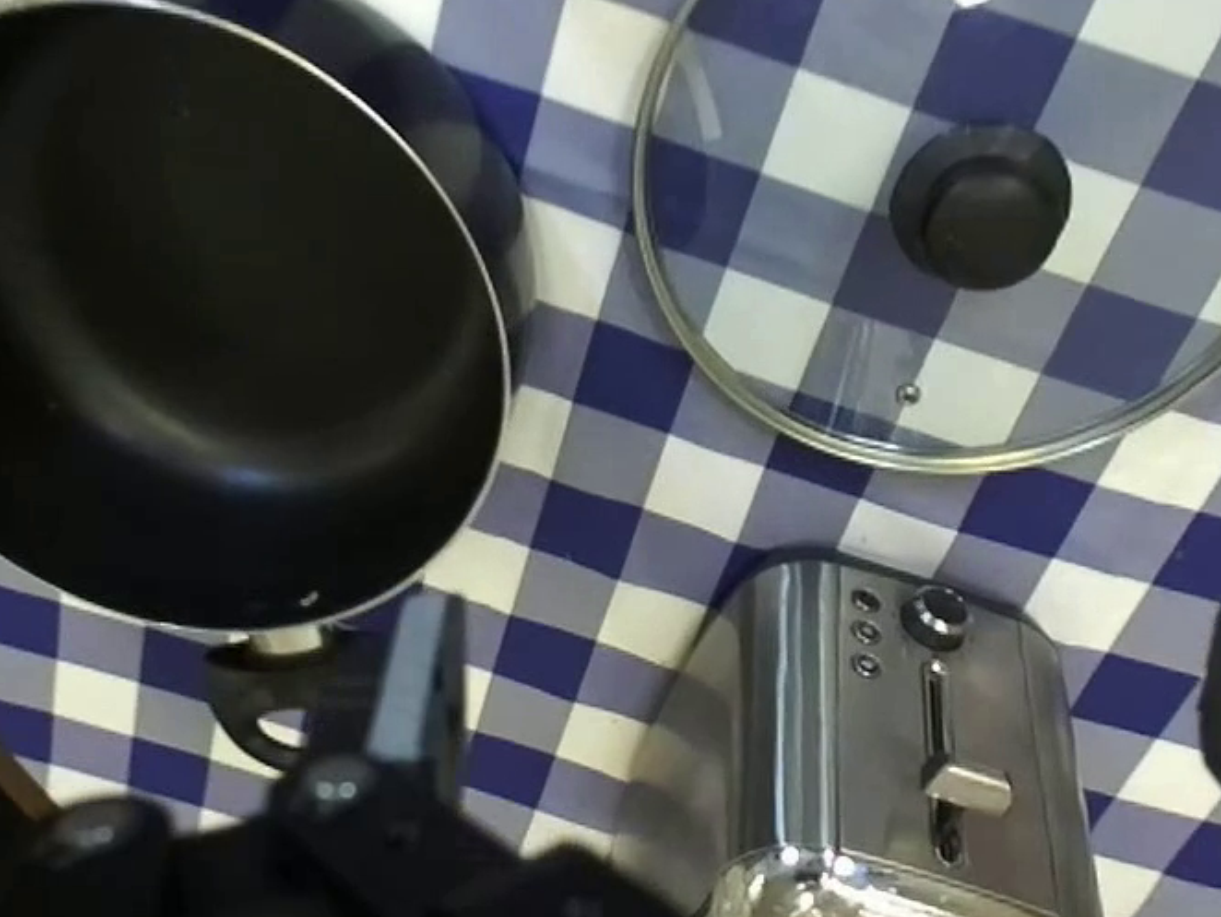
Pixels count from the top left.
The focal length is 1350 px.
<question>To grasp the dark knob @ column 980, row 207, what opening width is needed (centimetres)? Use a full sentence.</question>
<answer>The estimated width of the dark knob @ column 980, row 207 is 5.9 centimeters.</answer>
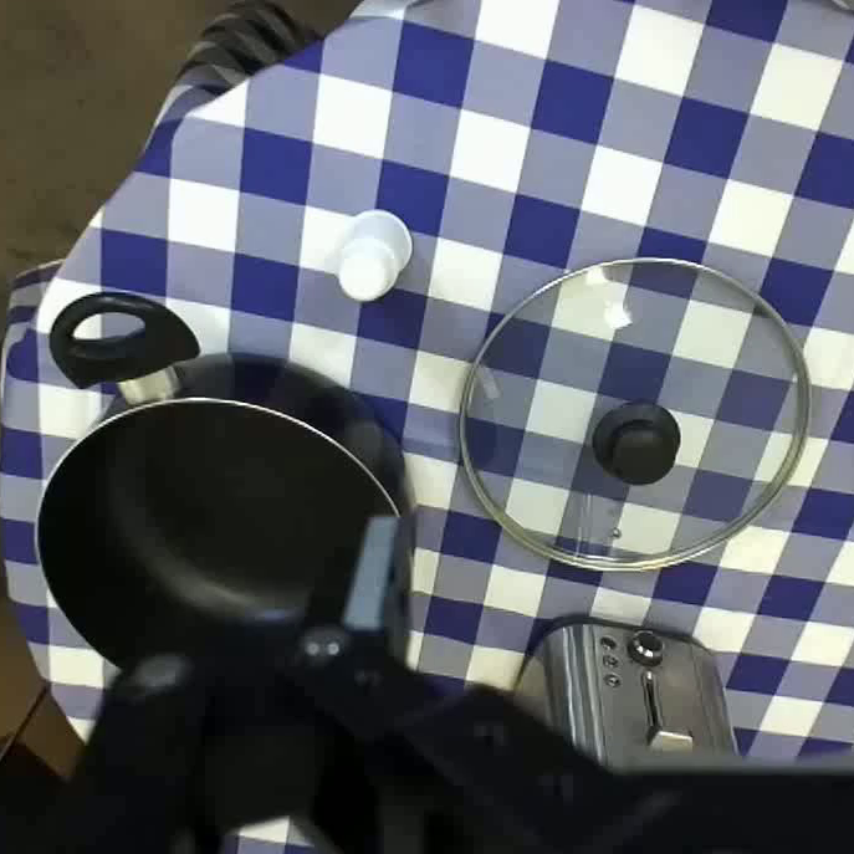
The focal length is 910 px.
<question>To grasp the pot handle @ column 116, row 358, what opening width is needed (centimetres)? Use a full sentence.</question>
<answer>The estimated width of the pot handle @ column 116, row 358 is 5.0 centimeters.</answer>
